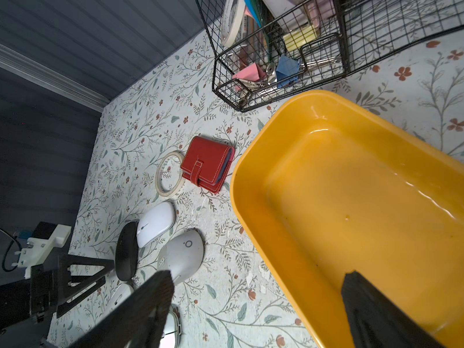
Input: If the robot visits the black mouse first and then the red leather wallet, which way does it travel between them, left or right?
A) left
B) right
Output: B) right
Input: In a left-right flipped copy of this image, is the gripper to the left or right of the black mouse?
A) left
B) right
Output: A) left
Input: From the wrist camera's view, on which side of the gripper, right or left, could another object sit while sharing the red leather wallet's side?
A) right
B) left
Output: B) left
